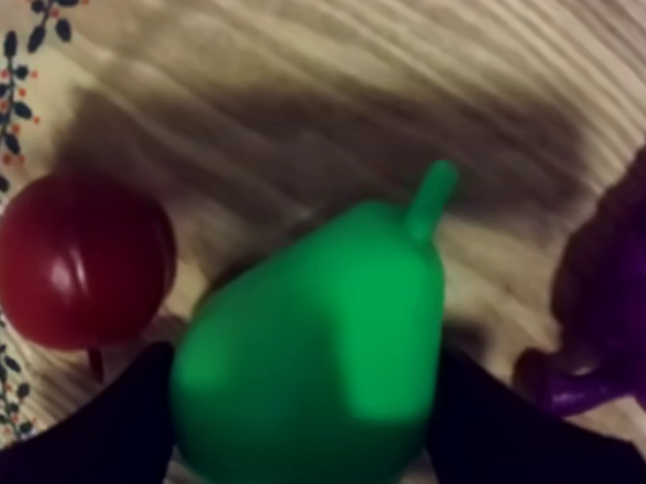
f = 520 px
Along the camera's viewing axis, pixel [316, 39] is 14.3 cm out.
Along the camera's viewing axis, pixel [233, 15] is 14.4 cm out.
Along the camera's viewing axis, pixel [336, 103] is 14.6 cm out.
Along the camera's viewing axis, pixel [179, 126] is 15.1 cm out.
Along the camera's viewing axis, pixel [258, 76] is 14.6 cm out.
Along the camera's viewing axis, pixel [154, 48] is 14.7 cm out.
